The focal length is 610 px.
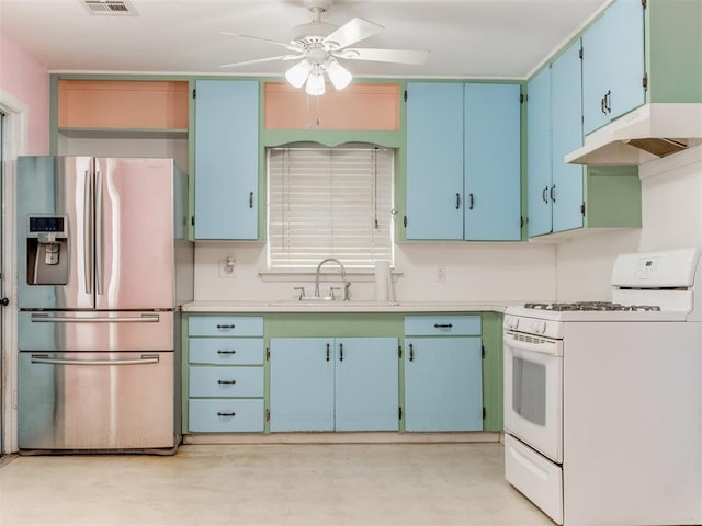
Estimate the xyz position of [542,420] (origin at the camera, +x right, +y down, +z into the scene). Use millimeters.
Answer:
(824, 678, 2605)

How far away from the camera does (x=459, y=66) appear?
3998 millimetres

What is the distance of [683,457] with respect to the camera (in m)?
2.47

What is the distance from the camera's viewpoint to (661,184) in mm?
3061

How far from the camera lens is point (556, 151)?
365 cm

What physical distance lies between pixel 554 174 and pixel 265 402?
7.50ft

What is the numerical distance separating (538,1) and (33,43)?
2.90 metres

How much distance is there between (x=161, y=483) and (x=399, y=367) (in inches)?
62.2

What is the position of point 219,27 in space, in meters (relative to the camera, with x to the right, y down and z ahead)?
(-0.73, -1.32, 3.39)

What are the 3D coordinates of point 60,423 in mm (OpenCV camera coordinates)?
(-1717, 951, 3582)

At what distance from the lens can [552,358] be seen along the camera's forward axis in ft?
8.27

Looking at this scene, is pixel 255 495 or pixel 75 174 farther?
pixel 75 174

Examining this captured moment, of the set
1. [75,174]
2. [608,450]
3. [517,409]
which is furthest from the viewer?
[75,174]

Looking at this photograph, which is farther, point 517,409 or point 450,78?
point 450,78

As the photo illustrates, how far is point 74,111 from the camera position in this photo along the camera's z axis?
13.8 feet

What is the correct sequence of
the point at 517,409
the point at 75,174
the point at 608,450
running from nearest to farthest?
the point at 608,450
the point at 517,409
the point at 75,174

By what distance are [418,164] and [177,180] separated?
5.25 ft

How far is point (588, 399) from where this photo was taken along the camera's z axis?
247cm

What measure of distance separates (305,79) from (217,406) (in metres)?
2.09

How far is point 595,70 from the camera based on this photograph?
3.12m

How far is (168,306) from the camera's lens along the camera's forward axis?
362 cm

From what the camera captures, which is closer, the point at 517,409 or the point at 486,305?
the point at 517,409

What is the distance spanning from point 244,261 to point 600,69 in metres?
2.61
